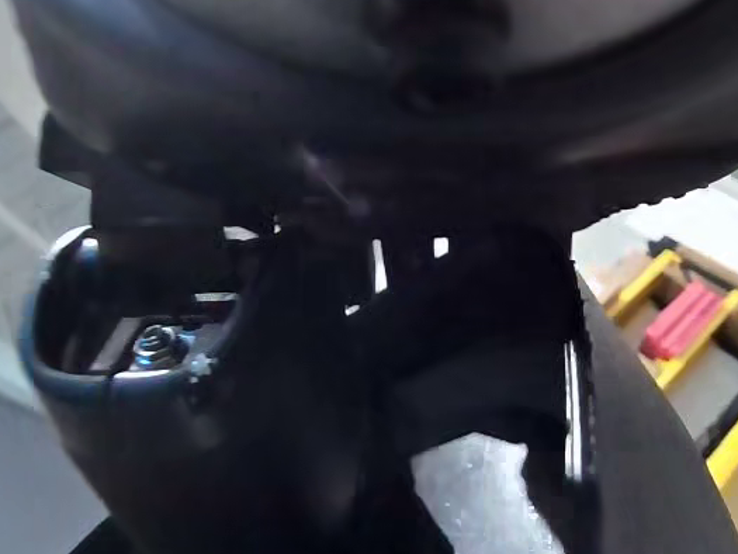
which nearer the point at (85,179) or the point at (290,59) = The point at (290,59).
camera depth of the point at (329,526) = 0.069 m.
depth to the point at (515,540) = 0.065 m.
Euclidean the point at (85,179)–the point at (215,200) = 0.025 m.
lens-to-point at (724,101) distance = 0.055 m.
